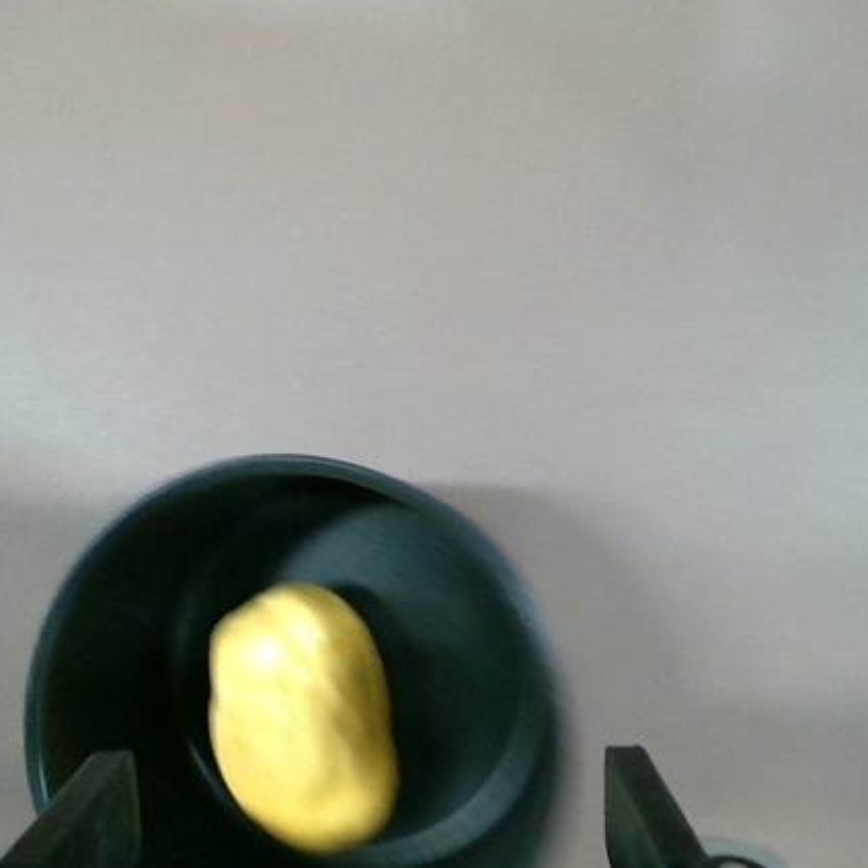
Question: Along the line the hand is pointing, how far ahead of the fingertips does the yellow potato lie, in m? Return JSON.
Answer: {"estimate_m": 0.103}

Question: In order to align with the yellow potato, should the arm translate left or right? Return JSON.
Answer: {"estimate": "left"}

